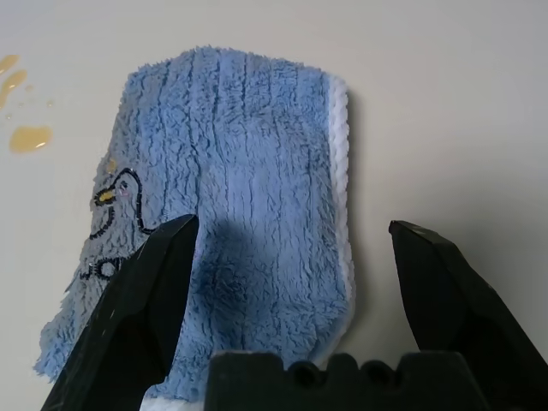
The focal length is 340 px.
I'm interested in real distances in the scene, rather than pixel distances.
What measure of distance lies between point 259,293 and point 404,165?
87 mm

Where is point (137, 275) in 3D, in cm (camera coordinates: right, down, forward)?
(-3.1, 1.7, 8.0)

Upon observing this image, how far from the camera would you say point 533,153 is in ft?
0.452

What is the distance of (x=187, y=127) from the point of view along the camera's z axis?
13.7cm

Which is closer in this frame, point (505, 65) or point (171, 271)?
point (171, 271)

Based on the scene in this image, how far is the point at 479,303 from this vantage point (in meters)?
0.077

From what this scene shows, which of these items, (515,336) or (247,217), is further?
(247,217)

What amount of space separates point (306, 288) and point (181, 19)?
187 millimetres

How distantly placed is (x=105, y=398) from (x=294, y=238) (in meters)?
0.078

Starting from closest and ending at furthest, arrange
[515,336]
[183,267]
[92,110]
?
[515,336]
[183,267]
[92,110]

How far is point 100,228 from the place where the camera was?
136 mm

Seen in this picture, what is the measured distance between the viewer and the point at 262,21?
196 mm

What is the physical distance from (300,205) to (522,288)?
0.088m

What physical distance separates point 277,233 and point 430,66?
0.115 meters

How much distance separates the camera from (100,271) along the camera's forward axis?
129 millimetres

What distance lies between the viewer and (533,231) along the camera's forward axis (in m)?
0.129

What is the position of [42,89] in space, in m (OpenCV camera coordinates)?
(-0.149, -0.076, 0.219)

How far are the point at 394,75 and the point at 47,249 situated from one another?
201 millimetres

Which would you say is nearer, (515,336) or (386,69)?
(515,336)

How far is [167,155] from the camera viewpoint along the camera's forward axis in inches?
5.36

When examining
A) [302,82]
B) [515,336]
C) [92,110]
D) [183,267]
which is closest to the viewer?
[515,336]

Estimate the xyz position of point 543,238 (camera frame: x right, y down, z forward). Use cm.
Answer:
(10.5, 1.3, 12.7)

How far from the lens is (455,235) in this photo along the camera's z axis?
5.37 inches
